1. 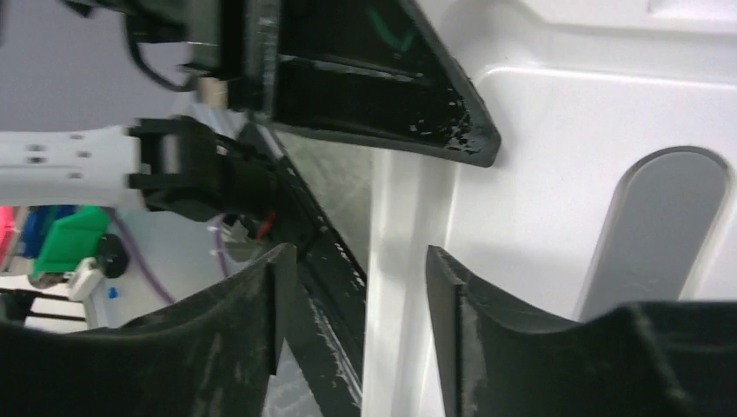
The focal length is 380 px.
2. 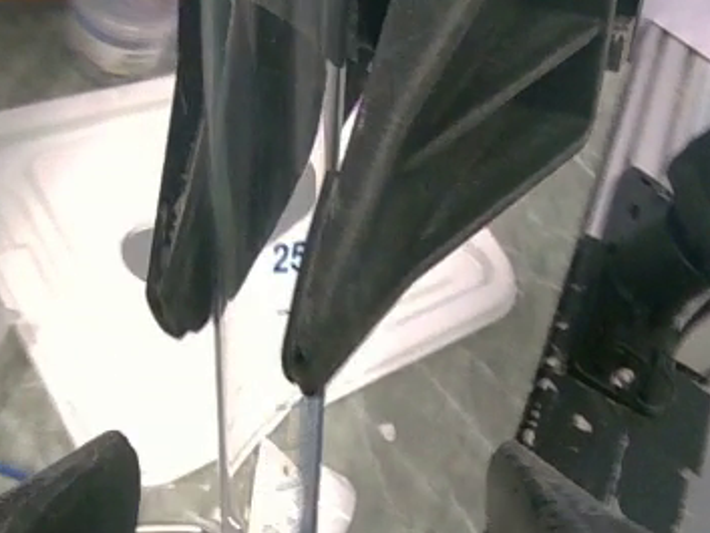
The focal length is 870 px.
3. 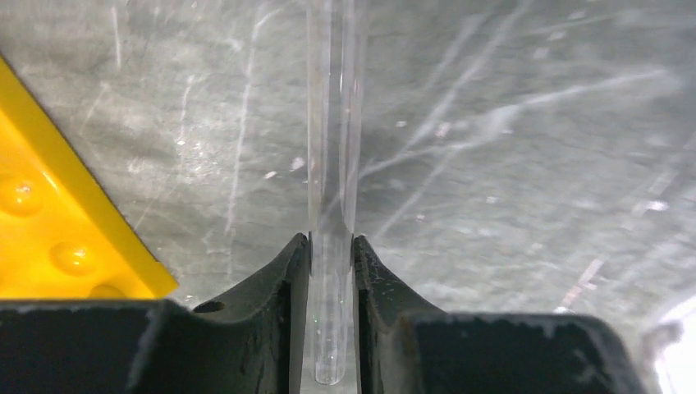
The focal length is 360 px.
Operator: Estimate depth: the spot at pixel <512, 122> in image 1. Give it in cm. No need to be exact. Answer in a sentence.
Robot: The spot at pixel <512, 122> in image 1 sits 14 cm from the camera.
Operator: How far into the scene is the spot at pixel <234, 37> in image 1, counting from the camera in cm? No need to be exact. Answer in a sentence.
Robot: In camera coordinates, the spot at pixel <234, 37> in image 1 has a depth of 12 cm.
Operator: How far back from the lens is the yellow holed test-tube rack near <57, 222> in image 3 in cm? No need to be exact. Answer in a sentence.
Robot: Measured from the camera, the yellow holed test-tube rack near <57, 222> in image 3 is 14 cm away.
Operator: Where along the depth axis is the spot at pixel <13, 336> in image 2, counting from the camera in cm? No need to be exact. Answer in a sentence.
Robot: The image puts the spot at pixel <13, 336> in image 2 at a depth of 41 cm.
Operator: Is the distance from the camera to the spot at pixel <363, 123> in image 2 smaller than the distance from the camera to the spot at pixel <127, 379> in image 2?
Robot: Yes
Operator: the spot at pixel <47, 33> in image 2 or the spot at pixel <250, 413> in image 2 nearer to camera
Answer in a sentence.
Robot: Out of the spot at pixel <47, 33> in image 2 and the spot at pixel <250, 413> in image 2, closest to the camera is the spot at pixel <250, 413> in image 2.
